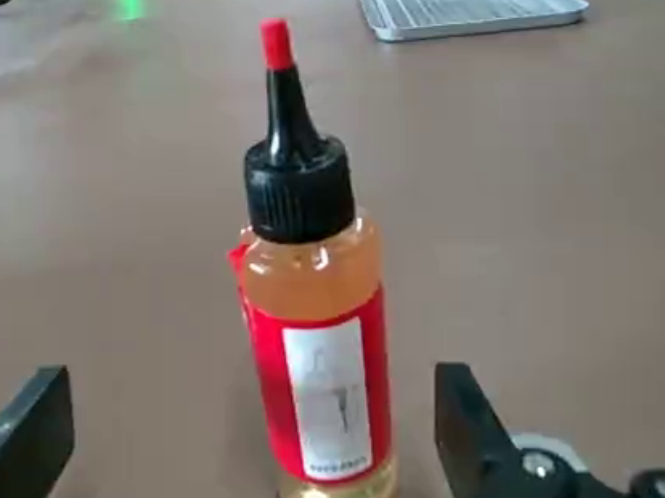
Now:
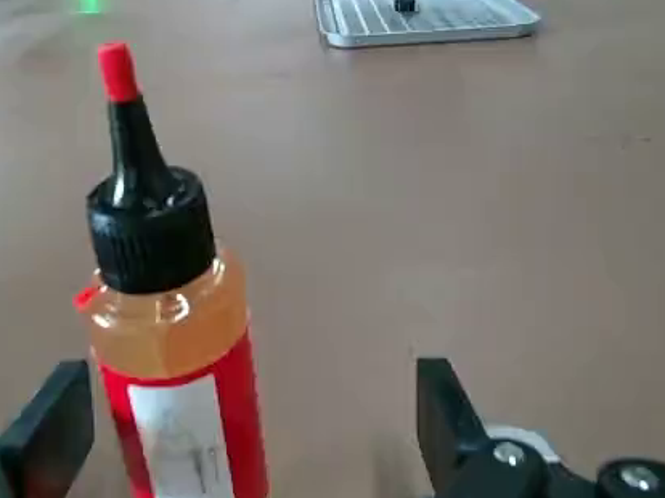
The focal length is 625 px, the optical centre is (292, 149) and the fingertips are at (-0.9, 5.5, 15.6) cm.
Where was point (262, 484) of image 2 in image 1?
[388, 429]
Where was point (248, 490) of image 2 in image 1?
[379, 432]
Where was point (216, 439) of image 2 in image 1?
[359, 379]
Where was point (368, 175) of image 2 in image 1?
[433, 160]
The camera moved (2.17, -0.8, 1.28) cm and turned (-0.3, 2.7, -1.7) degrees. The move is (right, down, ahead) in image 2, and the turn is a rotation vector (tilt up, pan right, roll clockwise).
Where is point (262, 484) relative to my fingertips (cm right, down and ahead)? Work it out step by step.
Match in image 1: (388, 429)
Lens distortion: small
Without the rotation = (388, 429) rotated by (0.3, -2.7, 1.7) degrees = (350, 426)
Parallax in x = 350 − 262 = 88 px
Pixels from centre = 350 − 292 = 58 px
Depth = (focal length × move right − pixels from centre × move ahead) / parallax = (625 × 2.17 − 58 × 1.28) / 88 = (1356.25 − 74.24) / 88 = 1282.01 / 88 = 14.6 cm
Right of the camera = (x − centre x) × depth / focal length = (262 − 292) × 14.6 / 625 = -0.7 cm
Down from the camera = (y − centre y) × depth / focal length = (484 − 149) × 14.6 / 625 = 7.8 cm
Offset = (right, down, depth) − fingertips = (-0.7, 7.8, 14.6) − (-0.9, 5.5, 15.6) = (0.2, 2.3, -1.0) cm
Would closing now pinch that exact spot? no
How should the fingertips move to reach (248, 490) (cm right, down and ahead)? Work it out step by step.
Match in image 1: (379, 432)
Lens distortion: small
Without the rotation = (379, 432) rotated by (0.3, -2.7, 1.7) degrees = (341, 429)
Parallax in x = 341 − 248 = 93 px
Pixels from centre = 341 − 292 = 49 px
Depth = (focal length × move right − pixels from centre × move ahead) / parallax = (625 × 2.17 − 49 × 1.28) / 93 = (1356.25 − 62.72) / 93 = 1293.53 / 93 = 13.9 cm
Right of the camera = (x − centre x) × depth / focal length = (248 − 292) × 13.9 / 625 = -1.0 cm
Down from the camera = (y − centre y) × depth / focal length = (490 − 149) × 13.9 / 625 = 7.6 cm
Offset = (right, down, depth) − fingertips = (-1.0, 7.6, 13.9) − (-0.9, 5.5, 15.6) = (-0.1, 2.1, -1.7) cm
Would closing now pinch that exact spot? no
